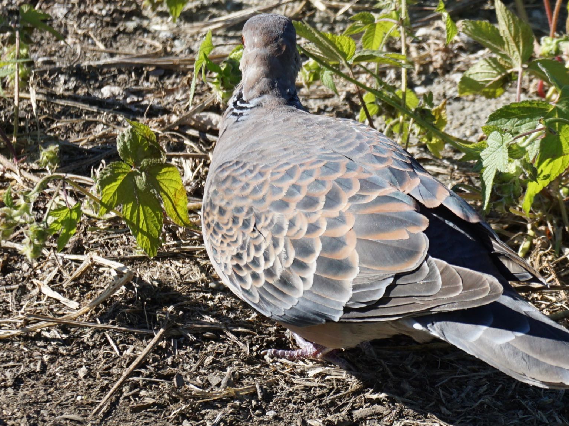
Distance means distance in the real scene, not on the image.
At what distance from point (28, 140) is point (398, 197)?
2.74 meters

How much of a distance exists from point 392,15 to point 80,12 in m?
2.76

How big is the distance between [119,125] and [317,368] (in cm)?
234

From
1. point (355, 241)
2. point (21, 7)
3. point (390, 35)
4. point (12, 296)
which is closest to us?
point (355, 241)

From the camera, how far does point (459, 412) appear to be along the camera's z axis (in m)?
3.23

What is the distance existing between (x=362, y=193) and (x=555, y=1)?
407 centimetres

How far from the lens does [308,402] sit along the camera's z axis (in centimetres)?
327

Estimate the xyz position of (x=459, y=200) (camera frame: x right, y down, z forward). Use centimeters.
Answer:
(79, -6, 315)

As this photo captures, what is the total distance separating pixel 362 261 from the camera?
9.49 feet

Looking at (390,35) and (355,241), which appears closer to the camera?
(355,241)

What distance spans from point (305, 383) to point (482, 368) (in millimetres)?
902

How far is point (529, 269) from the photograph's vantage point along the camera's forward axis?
2947 millimetres

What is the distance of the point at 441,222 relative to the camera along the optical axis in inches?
120

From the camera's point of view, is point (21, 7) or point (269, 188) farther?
point (21, 7)

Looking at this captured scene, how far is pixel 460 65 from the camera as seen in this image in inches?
215

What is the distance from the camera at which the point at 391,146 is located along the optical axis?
138 inches

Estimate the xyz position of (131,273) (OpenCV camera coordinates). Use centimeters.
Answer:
(-83, 33, 373)

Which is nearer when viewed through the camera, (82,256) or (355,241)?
(355,241)

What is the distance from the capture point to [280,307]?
10.5ft

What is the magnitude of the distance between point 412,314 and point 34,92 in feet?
10.7

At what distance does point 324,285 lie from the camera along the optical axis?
2988 millimetres

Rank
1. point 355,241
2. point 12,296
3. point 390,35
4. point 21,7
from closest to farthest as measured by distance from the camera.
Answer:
point 355,241 → point 12,296 → point 21,7 → point 390,35

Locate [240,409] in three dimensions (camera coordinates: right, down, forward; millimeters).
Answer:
(-203, 900, 3179)
